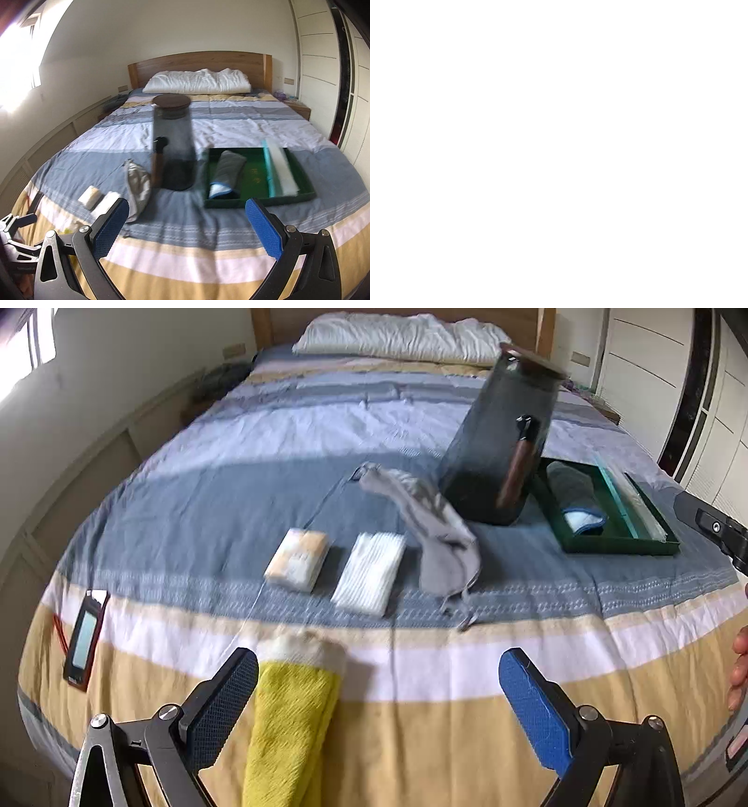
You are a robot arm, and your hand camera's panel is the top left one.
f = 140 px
In this image, the white pillow at (197,82) is behind the tray at (254,184) by roughly 80.9 centimeters.
The spot at pixel (130,148) appears at a camera distance of 60.7 centimeters.
As the crow flies, the white pillow at (197,82) to the tray at (254,184) is 112.3 centimeters.
The photo places the spot at pixel (250,60) at a depth of 125.8 centimeters.
The depth at the spot at pixel (137,44) is 132.3 centimeters.
Measured from the camera, the farther of the spot at pixel (260,47) and the spot at pixel (262,194) is the spot at pixel (260,47).
The range from the camera to the spot at pixel (264,243) is 6.9 centimeters.
